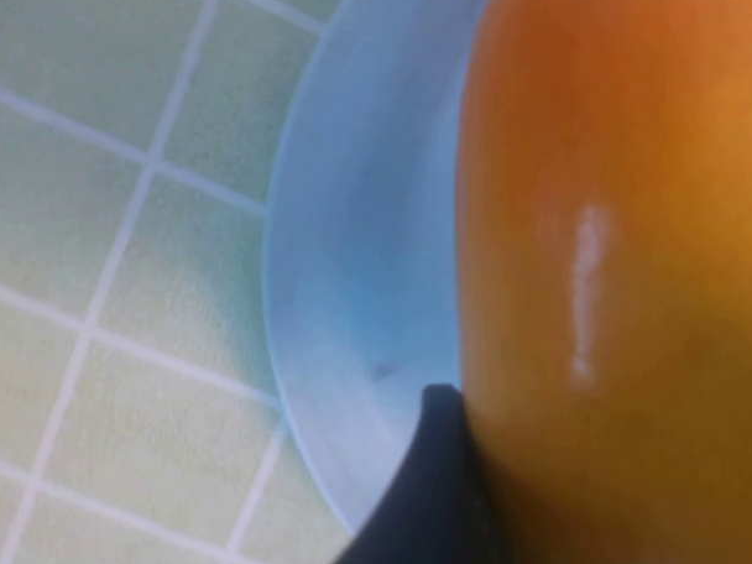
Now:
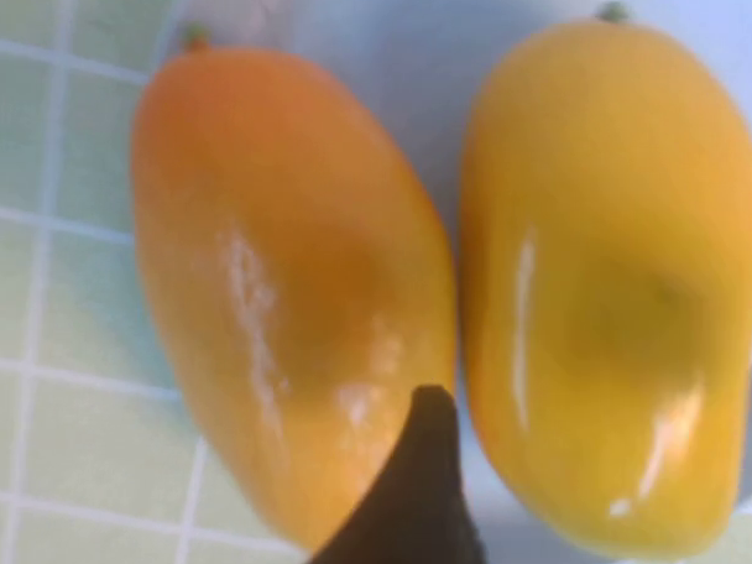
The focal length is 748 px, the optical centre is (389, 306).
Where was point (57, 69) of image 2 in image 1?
out of view
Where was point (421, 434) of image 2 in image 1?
on the gripper
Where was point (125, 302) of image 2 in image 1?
[222, 273]
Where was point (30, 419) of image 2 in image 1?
[75, 390]
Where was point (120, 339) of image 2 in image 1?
[206, 316]
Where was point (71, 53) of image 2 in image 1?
out of view
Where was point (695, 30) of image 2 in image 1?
out of view
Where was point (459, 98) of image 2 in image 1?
hidden
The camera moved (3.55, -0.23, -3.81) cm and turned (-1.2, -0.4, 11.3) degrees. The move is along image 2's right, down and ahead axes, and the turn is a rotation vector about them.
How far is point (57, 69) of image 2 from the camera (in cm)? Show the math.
Same point in image 1: out of view, so can't triangulate
Depth ≈ 19.4 cm
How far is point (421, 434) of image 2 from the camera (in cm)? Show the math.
Same point in image 1: it moves with the camera, so can't triangulate
Depth ≈ 9.7 cm
